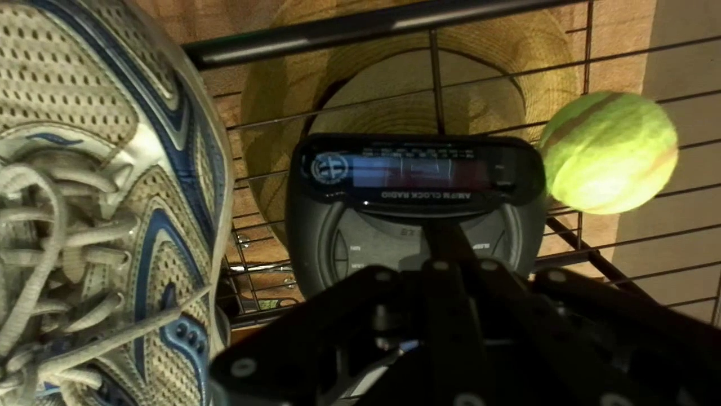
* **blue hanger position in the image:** not in view
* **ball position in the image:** 610,151
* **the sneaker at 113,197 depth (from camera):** 17.5 cm
